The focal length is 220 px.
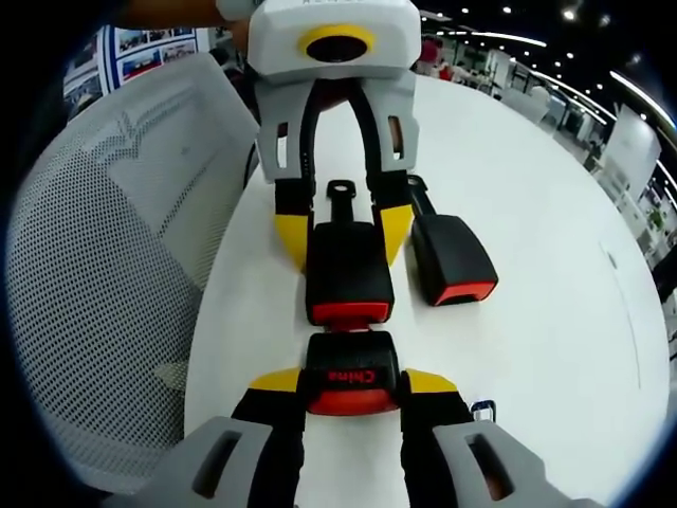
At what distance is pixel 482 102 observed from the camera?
742mm

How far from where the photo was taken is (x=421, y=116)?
410 mm

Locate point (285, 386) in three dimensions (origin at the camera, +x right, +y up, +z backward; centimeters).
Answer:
(-2.5, -5.3, -8.2)

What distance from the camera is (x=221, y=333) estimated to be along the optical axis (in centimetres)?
13.9

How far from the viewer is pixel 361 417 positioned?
113 mm

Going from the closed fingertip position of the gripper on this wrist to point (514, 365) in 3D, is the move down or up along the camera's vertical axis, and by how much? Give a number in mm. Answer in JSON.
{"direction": "down", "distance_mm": 22}

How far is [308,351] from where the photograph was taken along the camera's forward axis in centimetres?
11.3

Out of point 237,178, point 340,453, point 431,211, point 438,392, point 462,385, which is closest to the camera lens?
point 438,392

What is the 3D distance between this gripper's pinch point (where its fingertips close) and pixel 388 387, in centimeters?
3.3

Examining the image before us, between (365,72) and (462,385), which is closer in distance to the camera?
(365,72)

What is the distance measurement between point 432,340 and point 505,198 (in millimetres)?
243

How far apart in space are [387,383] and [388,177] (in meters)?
0.122

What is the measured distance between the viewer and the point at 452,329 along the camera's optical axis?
14.7cm

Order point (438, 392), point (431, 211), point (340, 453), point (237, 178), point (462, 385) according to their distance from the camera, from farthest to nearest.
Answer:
point (237, 178) → point (431, 211) → point (462, 385) → point (340, 453) → point (438, 392)

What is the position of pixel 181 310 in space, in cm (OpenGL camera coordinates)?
(-14.0, -4.2, -15.2)

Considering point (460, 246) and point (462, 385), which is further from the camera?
point (460, 246)

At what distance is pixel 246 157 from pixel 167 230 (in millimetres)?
164

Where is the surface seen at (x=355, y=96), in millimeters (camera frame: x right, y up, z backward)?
(7, 107, -117)

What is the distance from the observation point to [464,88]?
0.974 m

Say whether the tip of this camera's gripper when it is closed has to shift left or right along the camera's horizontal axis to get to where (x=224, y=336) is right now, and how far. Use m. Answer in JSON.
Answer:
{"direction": "left", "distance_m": 0.090}

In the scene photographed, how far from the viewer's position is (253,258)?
0.583ft

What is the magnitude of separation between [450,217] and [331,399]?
0.165 metres

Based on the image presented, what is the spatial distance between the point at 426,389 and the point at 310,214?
0.403 feet

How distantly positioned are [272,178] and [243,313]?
9.7 centimetres

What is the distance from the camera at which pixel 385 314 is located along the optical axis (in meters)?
0.137

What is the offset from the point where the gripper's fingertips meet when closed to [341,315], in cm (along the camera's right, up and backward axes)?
(-0.6, 2.8, -0.9)

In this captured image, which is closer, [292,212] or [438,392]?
[438,392]
